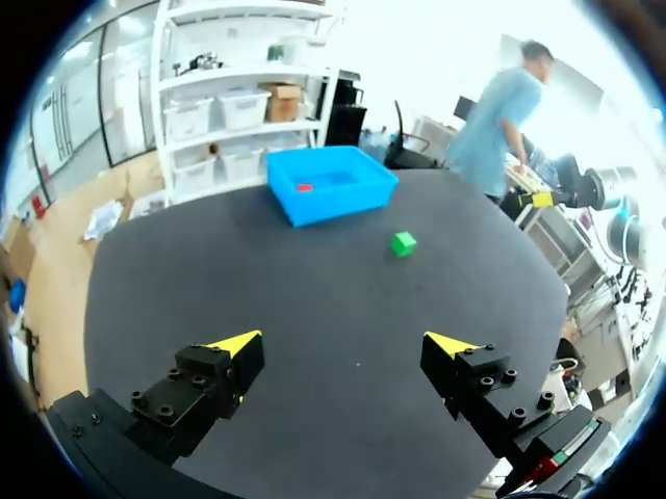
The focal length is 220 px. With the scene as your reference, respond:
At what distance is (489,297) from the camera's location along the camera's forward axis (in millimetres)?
358

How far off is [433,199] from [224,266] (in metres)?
0.538

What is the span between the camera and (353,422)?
0.191 meters

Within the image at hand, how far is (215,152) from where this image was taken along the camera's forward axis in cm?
109.8

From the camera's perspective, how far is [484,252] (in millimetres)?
455

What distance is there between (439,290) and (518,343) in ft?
0.694

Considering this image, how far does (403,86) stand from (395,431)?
2.813 meters

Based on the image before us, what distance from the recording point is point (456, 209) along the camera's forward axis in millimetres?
563

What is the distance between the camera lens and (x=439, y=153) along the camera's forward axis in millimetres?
2577

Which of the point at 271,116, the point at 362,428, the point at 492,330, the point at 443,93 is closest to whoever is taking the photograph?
the point at 362,428

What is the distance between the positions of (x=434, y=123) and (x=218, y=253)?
2.746 m

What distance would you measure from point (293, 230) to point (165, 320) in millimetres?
253

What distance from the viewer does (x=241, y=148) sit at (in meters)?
1.311

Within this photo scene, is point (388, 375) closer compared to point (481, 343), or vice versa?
point (388, 375)

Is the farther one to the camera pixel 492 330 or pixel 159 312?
pixel 492 330

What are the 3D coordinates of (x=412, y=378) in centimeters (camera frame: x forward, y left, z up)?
(23.7, -8.9, -15.9)

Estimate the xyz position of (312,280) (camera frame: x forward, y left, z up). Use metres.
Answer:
(0.310, 0.042, -0.037)

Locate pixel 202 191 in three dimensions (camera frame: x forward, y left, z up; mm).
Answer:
(1247, 964, 432)

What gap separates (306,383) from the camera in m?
0.214

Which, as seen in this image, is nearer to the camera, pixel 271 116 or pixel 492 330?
pixel 492 330

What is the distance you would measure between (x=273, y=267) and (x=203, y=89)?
165.9 centimetres

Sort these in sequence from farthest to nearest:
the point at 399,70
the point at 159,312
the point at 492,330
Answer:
the point at 399,70, the point at 492,330, the point at 159,312

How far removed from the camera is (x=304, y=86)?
1403mm
